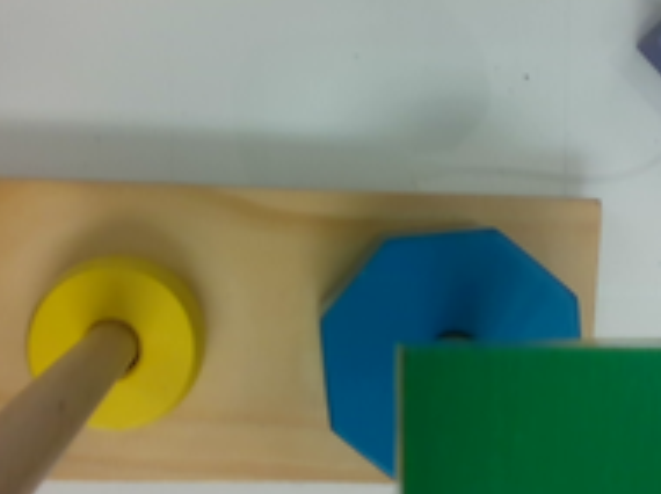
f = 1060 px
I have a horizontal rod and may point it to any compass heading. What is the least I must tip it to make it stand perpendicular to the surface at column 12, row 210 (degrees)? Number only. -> 89
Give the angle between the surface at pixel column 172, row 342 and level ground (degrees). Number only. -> 2
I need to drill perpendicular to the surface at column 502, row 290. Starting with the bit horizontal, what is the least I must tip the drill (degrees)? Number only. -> 86
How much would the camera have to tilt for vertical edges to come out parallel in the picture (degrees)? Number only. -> 86
